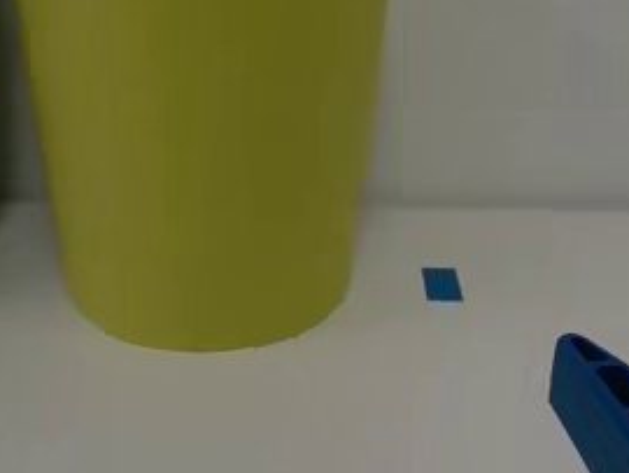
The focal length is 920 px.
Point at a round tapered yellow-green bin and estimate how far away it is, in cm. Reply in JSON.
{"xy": [203, 82], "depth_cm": 38.7}
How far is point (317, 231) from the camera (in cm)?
44.2
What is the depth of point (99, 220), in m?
0.433
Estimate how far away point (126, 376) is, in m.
0.426
